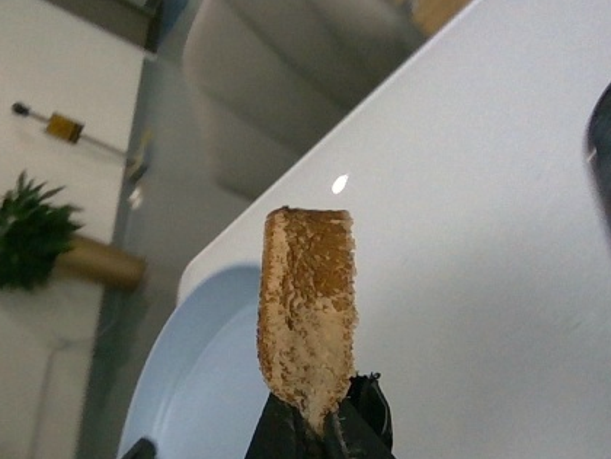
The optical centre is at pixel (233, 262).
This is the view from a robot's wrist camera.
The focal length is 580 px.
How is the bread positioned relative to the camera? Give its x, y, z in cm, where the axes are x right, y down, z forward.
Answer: (1.2, 0.9, 9.6)
